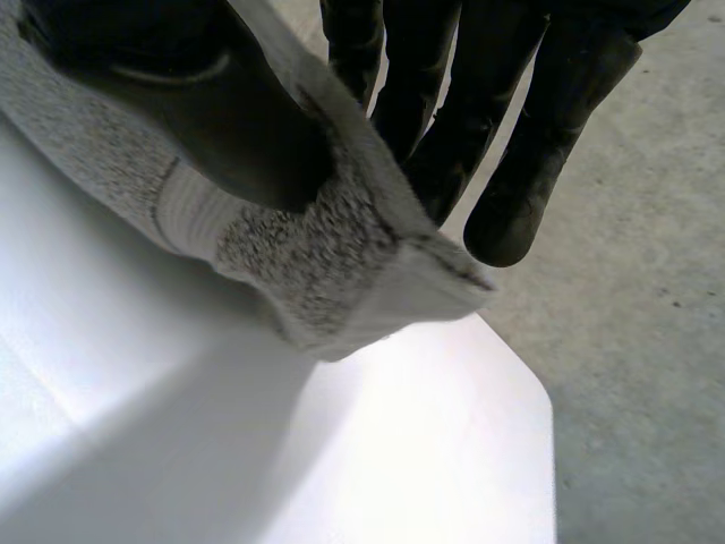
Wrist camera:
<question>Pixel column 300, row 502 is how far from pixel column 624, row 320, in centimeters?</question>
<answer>Approximately 52.8 cm.</answer>
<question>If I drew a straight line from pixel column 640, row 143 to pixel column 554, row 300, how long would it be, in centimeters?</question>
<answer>Approximately 23.0 cm.</answer>
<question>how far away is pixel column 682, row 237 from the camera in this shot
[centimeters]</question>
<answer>Approximately 55.7 cm.</answer>
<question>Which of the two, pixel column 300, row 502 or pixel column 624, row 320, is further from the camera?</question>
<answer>Pixel column 624, row 320.</answer>
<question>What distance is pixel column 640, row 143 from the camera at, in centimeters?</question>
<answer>Approximately 54.8 cm.</answer>
